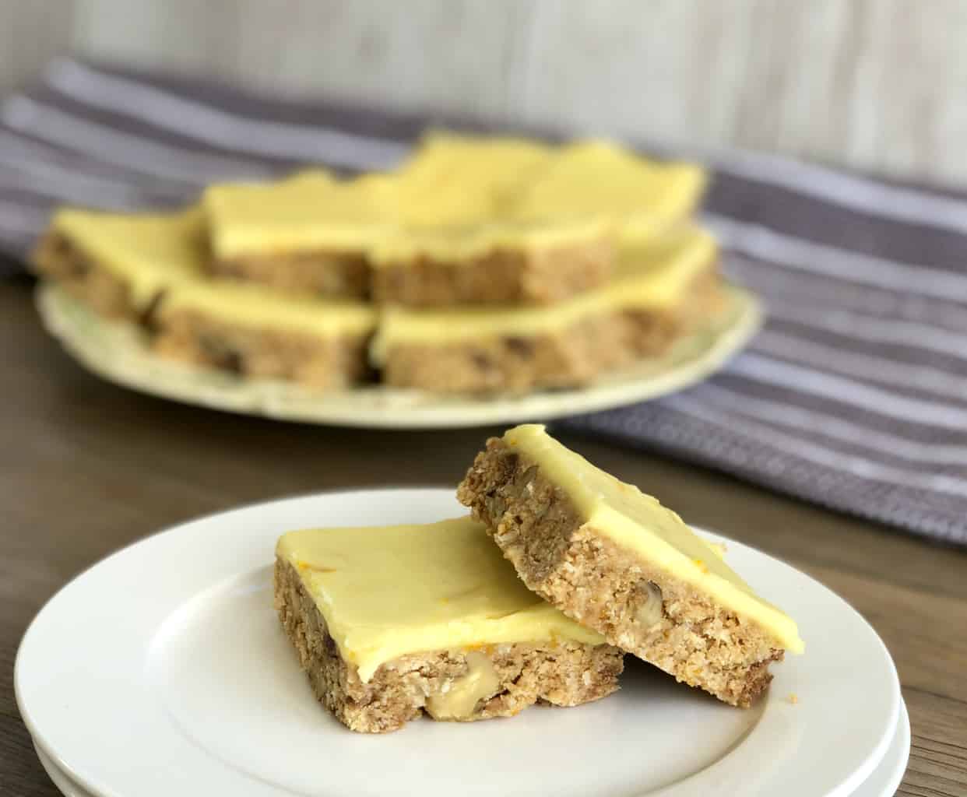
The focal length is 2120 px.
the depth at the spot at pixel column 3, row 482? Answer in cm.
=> The camera is 74.6 centimetres from the spot at pixel column 3, row 482.
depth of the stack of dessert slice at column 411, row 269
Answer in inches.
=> The depth is 31.1 inches.
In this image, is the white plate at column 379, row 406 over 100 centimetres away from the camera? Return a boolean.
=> false
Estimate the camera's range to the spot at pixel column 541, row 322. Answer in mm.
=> 776 millimetres.
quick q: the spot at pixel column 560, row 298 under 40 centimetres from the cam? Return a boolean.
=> false
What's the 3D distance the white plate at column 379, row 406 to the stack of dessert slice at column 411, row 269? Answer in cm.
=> Roughly 6.1 centimetres in a straight line.
